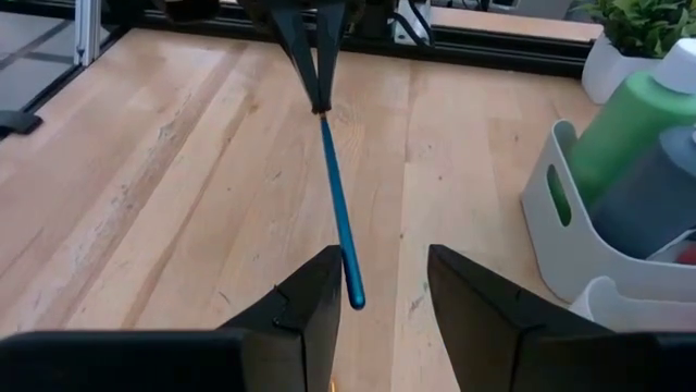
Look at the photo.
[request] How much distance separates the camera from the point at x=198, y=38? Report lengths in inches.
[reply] 20.3 in
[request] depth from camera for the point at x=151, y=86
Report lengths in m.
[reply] 0.435 m
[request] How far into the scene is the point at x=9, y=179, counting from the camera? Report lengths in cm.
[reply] 33.3 cm
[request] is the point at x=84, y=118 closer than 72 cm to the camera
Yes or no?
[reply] Yes
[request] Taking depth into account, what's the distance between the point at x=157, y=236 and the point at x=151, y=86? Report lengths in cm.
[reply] 23.4 cm
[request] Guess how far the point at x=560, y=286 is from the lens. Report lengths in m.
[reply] 0.270 m
